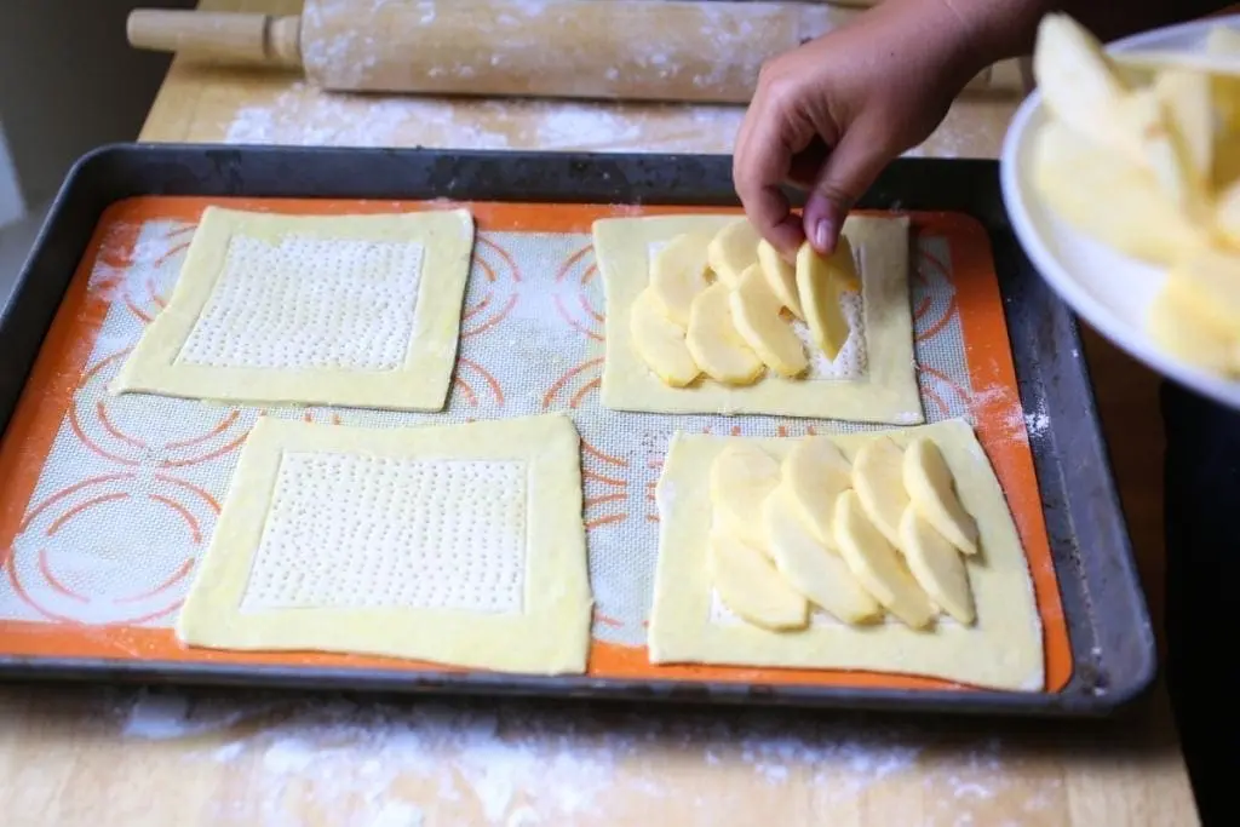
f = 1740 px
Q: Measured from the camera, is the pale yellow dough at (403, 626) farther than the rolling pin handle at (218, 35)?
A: No.
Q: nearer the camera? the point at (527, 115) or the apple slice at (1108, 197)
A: The apple slice at (1108, 197).
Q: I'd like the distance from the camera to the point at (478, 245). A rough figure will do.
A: 87cm.
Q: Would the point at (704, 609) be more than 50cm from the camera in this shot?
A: Yes.
